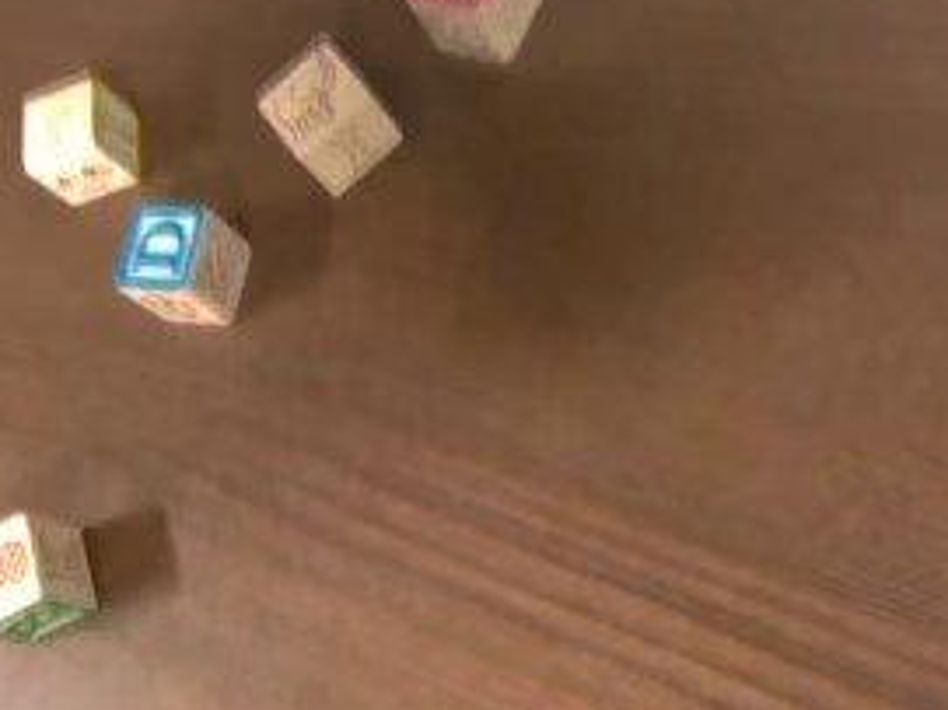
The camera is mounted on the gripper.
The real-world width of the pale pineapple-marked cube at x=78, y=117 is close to 4.0 cm.
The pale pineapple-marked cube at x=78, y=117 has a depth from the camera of 40.7 cm.
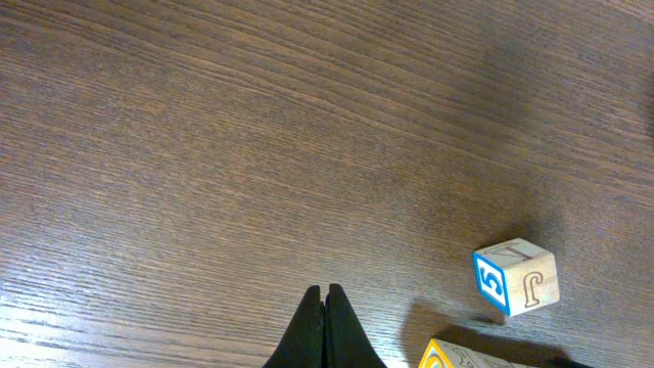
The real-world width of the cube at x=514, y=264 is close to 4.3 cm.
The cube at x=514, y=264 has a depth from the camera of 17.9 cm.
